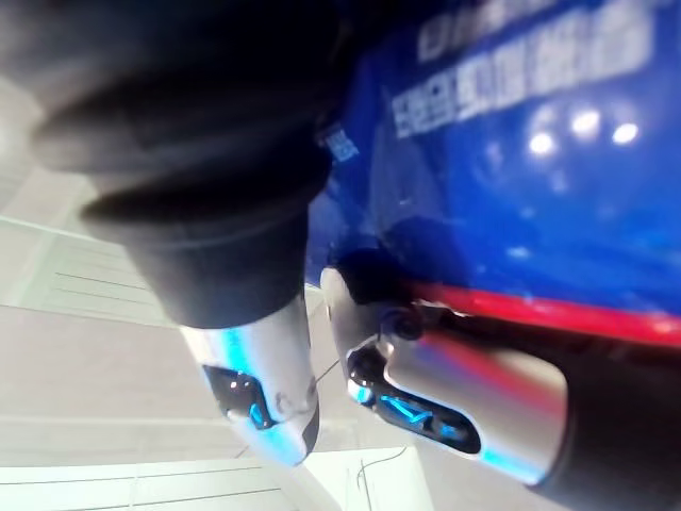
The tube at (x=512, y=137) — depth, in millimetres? 70 millimetres
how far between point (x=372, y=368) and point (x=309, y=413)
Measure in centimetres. 2.9 centimetres
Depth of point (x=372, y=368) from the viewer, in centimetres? 8.1 centimetres
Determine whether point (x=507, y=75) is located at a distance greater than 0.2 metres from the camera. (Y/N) N
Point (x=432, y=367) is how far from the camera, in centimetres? 7.5 centimetres
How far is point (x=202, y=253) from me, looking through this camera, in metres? 0.066 metres
